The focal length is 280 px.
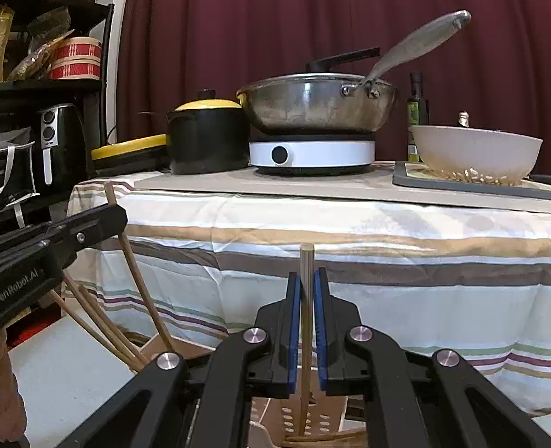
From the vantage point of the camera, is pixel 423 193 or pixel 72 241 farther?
pixel 423 193

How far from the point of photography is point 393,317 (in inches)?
12.24

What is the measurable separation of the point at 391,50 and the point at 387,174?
0.821ft

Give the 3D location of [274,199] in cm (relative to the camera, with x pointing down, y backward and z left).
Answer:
(-3.7, -42.5, 0.2)

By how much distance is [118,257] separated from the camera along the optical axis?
53.4cm

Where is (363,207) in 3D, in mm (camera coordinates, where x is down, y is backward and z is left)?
(-21, -355, -116)

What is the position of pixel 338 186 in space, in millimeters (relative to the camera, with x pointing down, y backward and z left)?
(-53, -390, -90)

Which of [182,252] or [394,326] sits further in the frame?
[182,252]

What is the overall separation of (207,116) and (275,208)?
0.30 meters

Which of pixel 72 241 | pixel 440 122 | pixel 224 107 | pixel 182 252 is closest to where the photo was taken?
pixel 72 241

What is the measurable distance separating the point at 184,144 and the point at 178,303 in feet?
1.13

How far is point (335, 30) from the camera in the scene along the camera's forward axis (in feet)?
2.33

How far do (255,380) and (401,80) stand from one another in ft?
2.72

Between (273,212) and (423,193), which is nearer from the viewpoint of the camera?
(423,193)

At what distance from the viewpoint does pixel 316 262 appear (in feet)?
1.10

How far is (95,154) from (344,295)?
731 mm

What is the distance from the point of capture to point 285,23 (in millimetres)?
733

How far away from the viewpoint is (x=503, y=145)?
0.858 ft

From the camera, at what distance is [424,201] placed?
0.33 metres

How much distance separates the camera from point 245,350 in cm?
7.5

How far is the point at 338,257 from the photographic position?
0.32 metres

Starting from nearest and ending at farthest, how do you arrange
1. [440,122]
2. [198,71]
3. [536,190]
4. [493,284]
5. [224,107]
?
[493,284], [536,190], [224,107], [440,122], [198,71]
